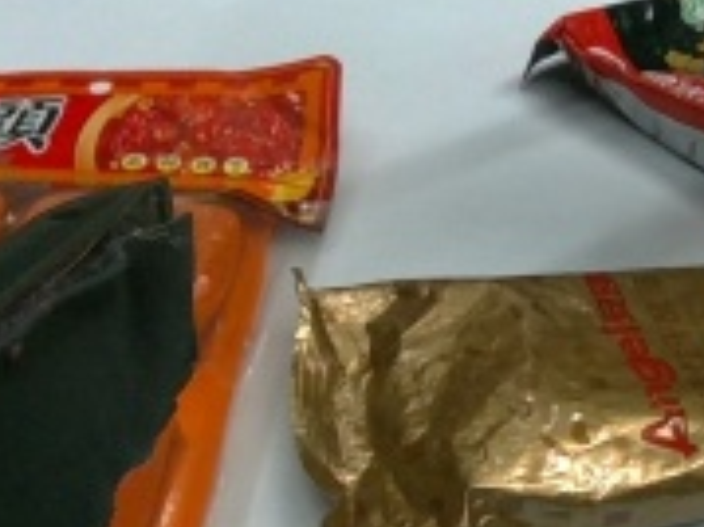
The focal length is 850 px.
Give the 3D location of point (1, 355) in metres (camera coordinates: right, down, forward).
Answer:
(-0.025, 0.006, 0.067)

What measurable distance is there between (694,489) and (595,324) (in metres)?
0.050

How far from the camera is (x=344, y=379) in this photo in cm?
22.8

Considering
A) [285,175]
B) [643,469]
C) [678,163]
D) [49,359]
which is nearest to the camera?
[49,359]

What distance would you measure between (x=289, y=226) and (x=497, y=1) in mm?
245

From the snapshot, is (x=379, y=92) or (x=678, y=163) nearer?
(x=678, y=163)

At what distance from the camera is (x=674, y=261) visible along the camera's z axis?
0.940 ft

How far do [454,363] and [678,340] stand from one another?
60mm

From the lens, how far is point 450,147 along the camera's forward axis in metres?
0.344

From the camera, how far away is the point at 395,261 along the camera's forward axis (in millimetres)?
284

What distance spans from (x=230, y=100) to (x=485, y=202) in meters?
0.106

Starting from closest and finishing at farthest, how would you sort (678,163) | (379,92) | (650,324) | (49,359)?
1. (49,359)
2. (650,324)
3. (678,163)
4. (379,92)

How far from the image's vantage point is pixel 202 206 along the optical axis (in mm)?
280

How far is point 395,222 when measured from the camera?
302 millimetres

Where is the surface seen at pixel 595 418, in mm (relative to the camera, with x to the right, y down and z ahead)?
(57, 37, 196)

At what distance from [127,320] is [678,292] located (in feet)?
0.612

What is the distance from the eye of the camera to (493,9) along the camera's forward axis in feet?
1.529

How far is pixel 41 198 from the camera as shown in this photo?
0.918ft

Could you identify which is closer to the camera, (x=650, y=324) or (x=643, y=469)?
(x=643, y=469)

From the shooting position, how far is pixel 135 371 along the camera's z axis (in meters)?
0.084

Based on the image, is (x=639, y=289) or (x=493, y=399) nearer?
(x=493, y=399)

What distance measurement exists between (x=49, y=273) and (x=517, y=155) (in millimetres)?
284

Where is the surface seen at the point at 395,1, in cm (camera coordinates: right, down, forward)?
(2.4, -14.5, 46.5)
